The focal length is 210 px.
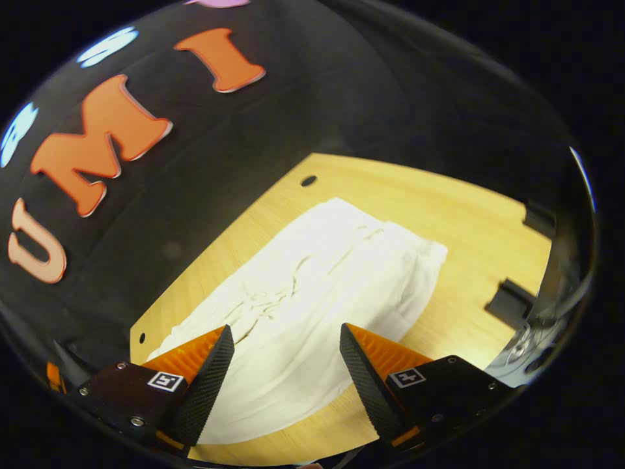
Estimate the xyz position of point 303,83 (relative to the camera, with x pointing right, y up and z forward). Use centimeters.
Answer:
(-0.5, 60.3, 54.9)

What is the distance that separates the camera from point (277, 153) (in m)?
0.65

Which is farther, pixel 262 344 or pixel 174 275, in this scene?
pixel 174 275

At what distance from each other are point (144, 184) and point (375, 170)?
24.55 inches

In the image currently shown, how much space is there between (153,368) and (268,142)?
2.279 feet

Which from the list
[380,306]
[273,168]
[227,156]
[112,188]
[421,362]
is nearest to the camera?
[421,362]

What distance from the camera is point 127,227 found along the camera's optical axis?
42.5 cm

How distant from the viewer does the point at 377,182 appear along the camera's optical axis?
1.545 ft

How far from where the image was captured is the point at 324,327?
10.93 inches

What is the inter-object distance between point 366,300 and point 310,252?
15.9 cm

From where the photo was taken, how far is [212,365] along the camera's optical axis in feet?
0.27

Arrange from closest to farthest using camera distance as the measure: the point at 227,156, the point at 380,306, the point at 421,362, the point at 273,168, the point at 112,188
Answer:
the point at 421,362 → the point at 380,306 → the point at 112,188 → the point at 227,156 → the point at 273,168

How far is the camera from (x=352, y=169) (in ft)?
1.83

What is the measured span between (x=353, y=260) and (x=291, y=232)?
17.8 centimetres

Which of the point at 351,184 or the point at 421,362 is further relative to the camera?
the point at 351,184

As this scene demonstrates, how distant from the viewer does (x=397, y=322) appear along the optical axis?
0.24 metres

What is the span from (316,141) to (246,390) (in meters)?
0.86

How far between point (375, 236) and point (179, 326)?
53.7 centimetres

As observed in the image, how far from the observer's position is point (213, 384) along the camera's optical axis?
2.94 inches

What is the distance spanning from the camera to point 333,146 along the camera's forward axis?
759 mm

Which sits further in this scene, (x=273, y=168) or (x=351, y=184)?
(x=273, y=168)

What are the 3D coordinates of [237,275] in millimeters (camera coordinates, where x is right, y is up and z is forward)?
(-172, -108, 452)

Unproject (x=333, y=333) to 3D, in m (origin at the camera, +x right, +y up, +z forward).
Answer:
(0.035, -0.159, 0.267)
